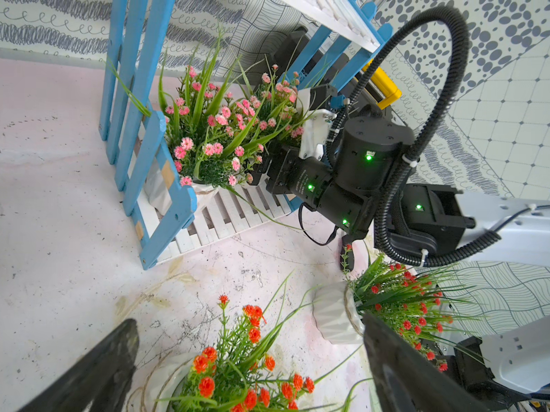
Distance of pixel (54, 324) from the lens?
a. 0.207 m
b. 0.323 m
a

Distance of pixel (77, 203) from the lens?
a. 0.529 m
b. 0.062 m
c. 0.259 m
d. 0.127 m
c

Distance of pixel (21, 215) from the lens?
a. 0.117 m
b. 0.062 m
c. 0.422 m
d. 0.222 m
d

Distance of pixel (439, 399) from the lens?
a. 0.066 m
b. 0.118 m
a

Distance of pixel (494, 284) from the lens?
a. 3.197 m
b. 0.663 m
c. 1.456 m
b

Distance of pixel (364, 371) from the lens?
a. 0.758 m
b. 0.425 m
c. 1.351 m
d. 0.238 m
b

